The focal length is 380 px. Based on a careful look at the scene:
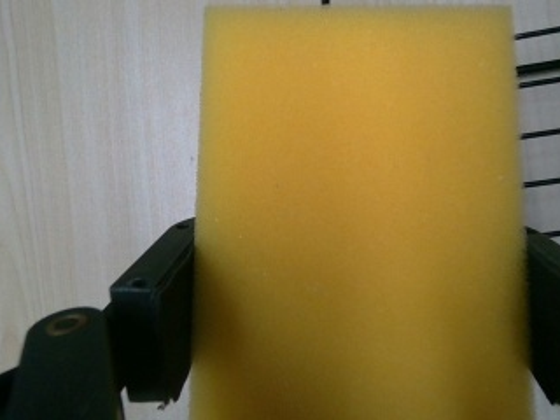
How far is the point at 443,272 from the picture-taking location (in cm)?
7.0

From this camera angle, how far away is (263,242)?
0.074 m

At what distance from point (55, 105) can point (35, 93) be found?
0.042ft

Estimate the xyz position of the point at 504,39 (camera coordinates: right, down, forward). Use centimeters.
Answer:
(4.5, -3.4, 7.2)

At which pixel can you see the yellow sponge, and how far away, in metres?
(359, 217), 0.072 metres

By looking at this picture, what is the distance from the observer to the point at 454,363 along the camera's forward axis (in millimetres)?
69

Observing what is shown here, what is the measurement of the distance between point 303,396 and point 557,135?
156 mm

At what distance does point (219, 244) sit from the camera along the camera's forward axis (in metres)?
0.076

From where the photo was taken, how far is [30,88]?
0.204m

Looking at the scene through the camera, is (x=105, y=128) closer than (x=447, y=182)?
No

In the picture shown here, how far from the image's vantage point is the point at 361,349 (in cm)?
7.1

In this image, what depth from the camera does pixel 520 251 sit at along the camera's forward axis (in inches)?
2.82

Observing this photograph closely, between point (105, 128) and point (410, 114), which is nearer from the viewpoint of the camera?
point (410, 114)

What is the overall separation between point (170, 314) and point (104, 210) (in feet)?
0.455

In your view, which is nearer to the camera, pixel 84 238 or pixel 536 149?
pixel 536 149

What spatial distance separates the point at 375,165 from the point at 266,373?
4.5 cm

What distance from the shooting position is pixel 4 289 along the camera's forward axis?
7.77 inches

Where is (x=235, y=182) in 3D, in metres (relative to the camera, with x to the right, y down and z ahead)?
(-0.009, -0.005, 0.075)
